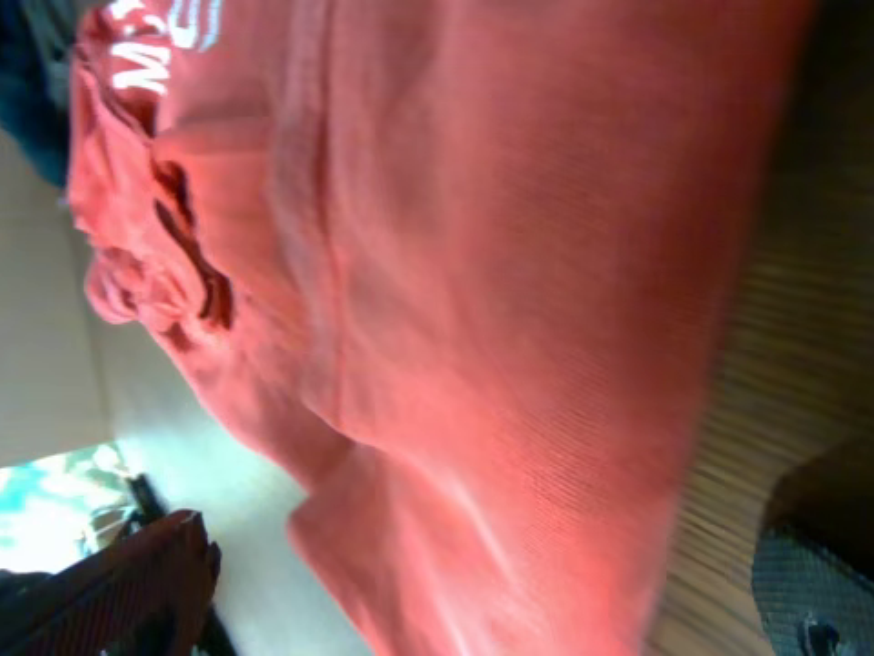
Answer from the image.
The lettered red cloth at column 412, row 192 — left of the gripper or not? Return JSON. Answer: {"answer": true}
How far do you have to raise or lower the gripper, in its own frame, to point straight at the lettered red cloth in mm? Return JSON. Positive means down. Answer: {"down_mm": -48}
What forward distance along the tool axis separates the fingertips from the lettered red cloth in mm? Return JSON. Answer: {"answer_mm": 40}
